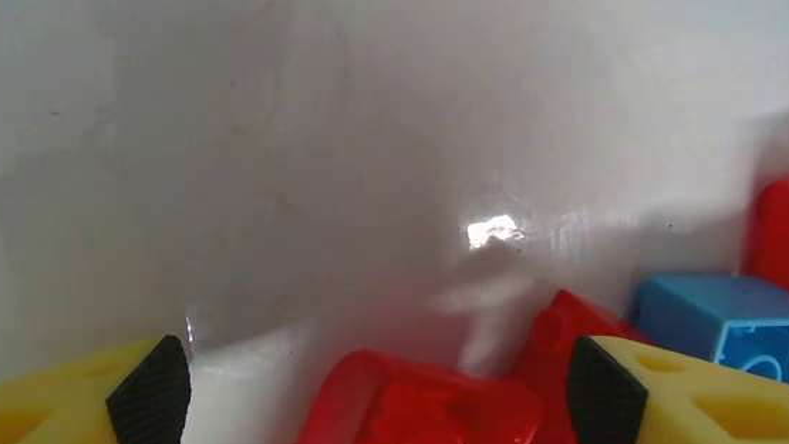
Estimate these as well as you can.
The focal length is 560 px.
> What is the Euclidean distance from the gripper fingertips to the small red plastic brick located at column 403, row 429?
11 mm
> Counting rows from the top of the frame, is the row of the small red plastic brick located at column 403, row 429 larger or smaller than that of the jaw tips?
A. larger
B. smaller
A.
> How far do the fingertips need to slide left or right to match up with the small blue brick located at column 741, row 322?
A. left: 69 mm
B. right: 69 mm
B.
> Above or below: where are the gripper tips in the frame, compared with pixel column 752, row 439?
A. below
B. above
B.
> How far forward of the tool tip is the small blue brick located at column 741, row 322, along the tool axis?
12 mm
